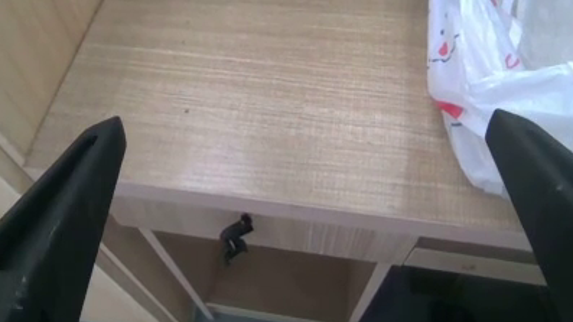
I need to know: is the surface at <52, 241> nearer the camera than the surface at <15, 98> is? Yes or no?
Yes
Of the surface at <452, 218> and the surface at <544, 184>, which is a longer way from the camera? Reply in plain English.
Measured from the camera, the farther of the surface at <452, 218> and the surface at <544, 184> is the surface at <452, 218>.
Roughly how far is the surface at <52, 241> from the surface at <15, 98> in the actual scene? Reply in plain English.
The distance from the surface at <52, 241> to the surface at <15, 98> is 28.7 centimeters.
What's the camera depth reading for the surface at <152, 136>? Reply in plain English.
The camera is separated from the surface at <152, 136> by 35.2 centimeters.
